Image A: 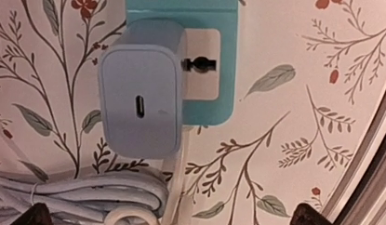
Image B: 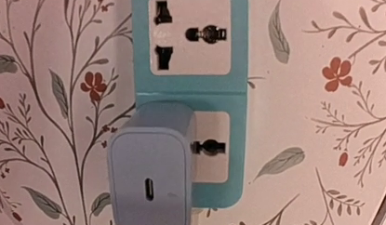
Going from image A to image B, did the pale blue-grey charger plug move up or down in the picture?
Down.

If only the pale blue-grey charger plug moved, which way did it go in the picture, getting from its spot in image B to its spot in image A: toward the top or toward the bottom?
Toward the top.

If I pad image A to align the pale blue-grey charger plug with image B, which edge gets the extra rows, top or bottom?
Top.

